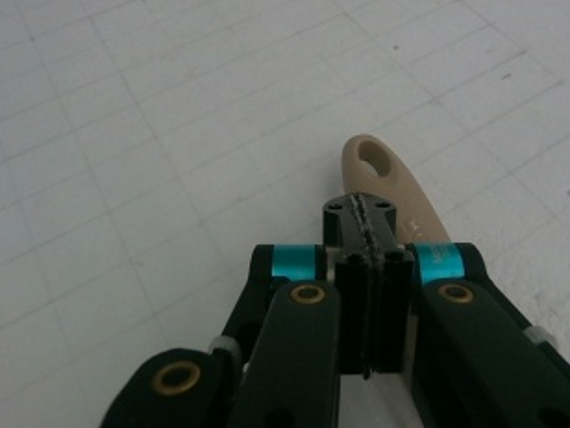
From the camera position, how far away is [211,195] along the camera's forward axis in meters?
0.132

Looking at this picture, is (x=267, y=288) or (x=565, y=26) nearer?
(x=267, y=288)

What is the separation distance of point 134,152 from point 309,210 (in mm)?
65

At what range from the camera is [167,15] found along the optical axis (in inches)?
6.96

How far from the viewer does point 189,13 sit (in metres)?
0.177

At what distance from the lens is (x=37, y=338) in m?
0.114

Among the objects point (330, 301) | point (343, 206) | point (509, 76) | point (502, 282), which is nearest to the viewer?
point (330, 301)

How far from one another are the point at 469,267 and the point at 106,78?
149 millimetres

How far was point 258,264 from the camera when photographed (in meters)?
0.081

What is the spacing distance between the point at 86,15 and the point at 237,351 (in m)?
0.175

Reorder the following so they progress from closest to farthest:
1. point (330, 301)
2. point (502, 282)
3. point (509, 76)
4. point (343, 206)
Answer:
point (330, 301) < point (343, 206) < point (502, 282) < point (509, 76)

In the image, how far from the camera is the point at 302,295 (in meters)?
0.071

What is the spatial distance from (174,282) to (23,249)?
4.9 centimetres

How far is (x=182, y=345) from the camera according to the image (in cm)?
11.0

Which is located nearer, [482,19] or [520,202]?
[520,202]

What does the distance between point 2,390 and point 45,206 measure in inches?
2.14

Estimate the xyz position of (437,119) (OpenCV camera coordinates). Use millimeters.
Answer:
(55, -34, 141)

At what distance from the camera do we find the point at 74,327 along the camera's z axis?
0.376 ft

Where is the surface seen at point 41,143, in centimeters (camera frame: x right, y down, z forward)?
(-8.5, -2.5, 14.7)

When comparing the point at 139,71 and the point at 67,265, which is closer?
the point at 67,265

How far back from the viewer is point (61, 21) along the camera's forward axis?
17.8 centimetres

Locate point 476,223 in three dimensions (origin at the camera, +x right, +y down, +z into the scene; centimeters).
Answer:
(6.0, 0.3, 12.1)
